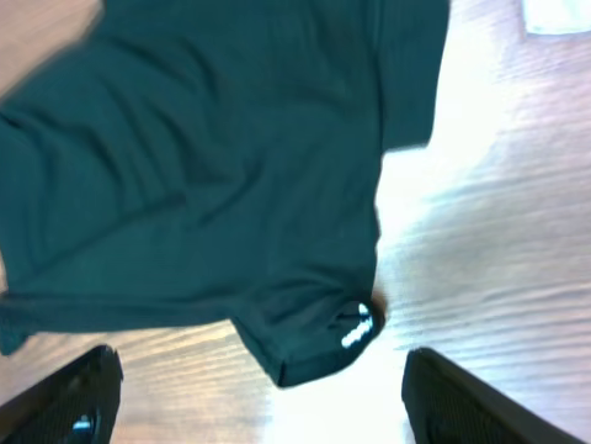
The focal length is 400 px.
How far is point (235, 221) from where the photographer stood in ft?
1.330

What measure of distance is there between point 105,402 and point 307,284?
1.008 ft

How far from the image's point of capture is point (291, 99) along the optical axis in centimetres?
37.9

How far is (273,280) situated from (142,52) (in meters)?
0.281

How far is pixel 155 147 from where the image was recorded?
1.395 ft

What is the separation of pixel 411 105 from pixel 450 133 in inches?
1.59

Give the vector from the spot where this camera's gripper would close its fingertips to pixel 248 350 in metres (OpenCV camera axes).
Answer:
(-0.043, 0.103, 0.330)

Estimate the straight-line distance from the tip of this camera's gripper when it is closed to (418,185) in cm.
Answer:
30.0

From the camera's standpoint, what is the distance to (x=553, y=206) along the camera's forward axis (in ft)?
1.111

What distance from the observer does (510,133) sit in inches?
13.41

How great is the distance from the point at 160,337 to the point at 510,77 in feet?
1.413

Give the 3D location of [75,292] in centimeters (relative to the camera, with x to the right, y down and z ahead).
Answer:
(-27.1, 8.7, 46.9)

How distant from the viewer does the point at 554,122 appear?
33.2cm

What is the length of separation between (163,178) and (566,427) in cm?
43.8

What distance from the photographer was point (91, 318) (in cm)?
46.6

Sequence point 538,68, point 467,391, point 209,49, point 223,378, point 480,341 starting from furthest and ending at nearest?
point 223,378, point 209,49, point 480,341, point 538,68, point 467,391

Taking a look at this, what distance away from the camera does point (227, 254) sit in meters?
0.413

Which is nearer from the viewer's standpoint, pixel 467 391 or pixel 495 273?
pixel 467 391

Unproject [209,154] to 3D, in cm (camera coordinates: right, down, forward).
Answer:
(-8.9, -6.9, 40.7)

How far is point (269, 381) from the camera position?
0.422 metres

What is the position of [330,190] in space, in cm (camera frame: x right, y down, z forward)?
(3.2, -2.9, 37.8)

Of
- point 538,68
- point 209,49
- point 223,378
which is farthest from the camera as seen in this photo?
point 223,378

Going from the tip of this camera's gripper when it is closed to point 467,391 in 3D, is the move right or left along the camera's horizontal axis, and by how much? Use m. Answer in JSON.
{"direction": "right", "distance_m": 0.038}

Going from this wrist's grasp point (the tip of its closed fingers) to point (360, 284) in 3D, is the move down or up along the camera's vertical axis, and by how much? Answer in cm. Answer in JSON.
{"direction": "down", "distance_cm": 2.4}

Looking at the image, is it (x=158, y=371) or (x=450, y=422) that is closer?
(x=450, y=422)

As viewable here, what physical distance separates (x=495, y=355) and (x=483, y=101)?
0.714 feet

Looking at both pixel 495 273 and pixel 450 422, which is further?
pixel 495 273
